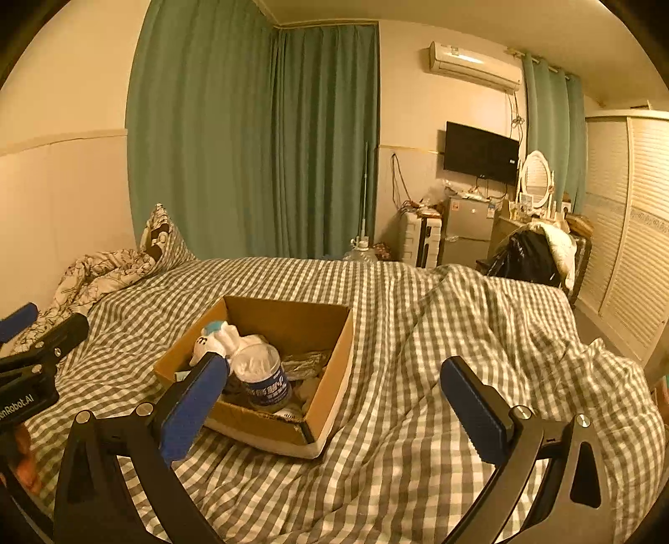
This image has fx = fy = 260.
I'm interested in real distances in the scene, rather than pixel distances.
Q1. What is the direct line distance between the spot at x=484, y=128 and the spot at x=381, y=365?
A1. The distance is about 2.35 meters.

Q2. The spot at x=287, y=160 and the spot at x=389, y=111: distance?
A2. About 1.01 meters apart.

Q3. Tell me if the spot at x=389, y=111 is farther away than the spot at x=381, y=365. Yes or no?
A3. Yes.

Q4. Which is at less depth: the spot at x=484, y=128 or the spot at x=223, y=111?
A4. the spot at x=223, y=111

